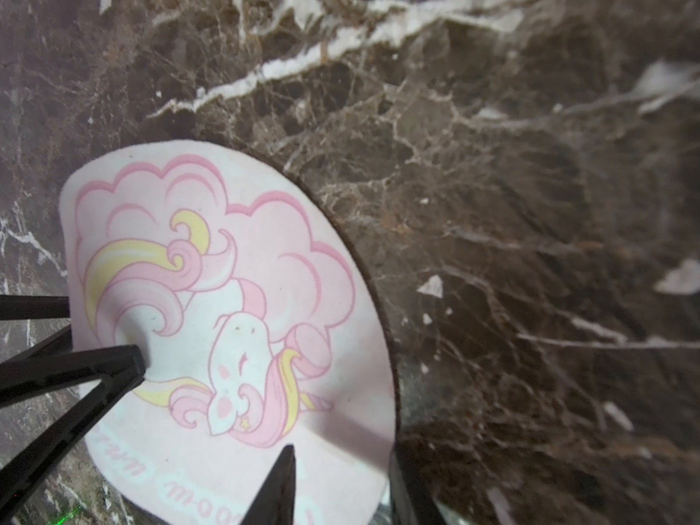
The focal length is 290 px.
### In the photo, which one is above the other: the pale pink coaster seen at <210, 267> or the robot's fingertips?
the pale pink coaster seen at <210, 267>

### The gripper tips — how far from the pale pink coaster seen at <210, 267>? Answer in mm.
80

